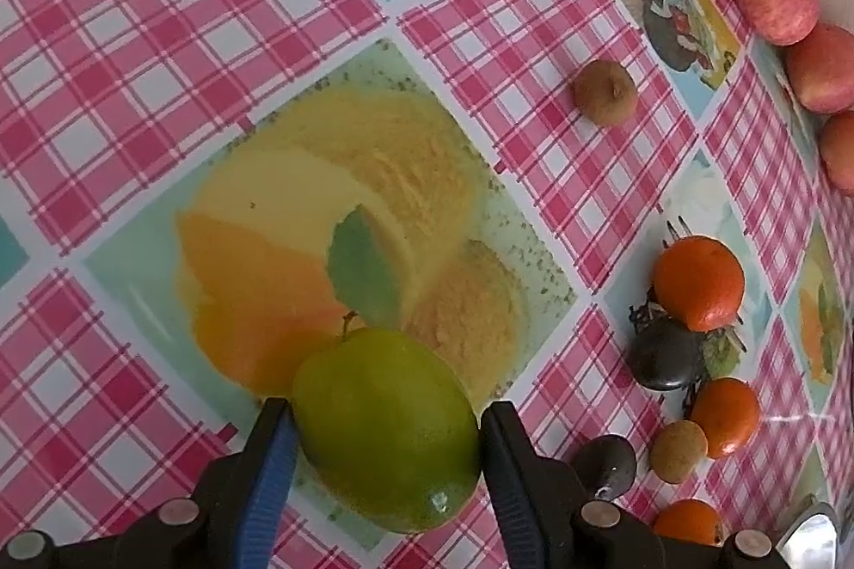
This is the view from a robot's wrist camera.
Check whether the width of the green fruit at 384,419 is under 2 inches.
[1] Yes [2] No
[1]
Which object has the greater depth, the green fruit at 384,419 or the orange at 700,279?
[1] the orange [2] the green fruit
[1]
